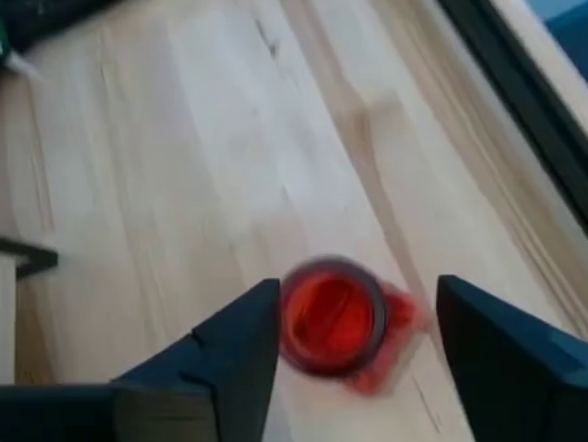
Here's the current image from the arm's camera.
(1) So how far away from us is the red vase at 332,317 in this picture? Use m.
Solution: It's about 0.133 m away.
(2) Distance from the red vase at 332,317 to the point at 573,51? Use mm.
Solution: 1286 mm
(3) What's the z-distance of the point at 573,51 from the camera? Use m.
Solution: Around 1.073 m.
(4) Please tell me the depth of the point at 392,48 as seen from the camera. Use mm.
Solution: 273 mm from the camera.
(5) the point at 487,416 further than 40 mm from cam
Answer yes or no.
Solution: Yes.
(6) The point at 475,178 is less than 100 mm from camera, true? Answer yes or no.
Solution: No.
